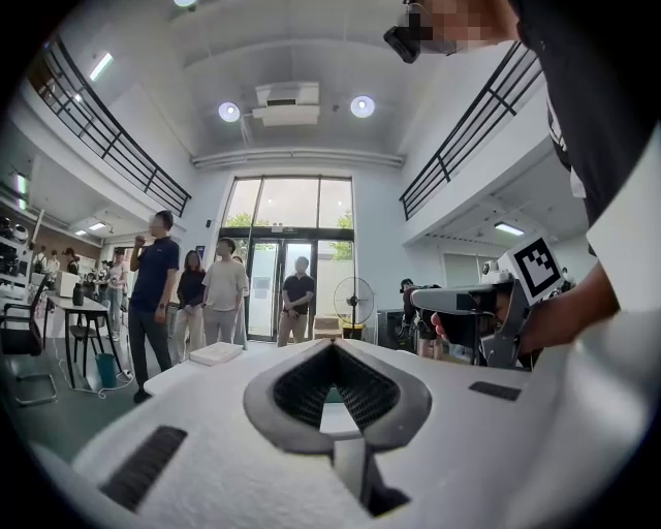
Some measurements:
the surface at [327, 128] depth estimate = 12.5 ft.
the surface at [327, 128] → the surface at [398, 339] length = 18.8 ft.
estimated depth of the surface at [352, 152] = 12.4 ft.
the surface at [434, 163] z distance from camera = 8.6 ft.
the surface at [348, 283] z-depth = 11.6 ft.
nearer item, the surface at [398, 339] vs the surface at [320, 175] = The surface at [398, 339].
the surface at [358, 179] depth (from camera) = 13.7 ft.
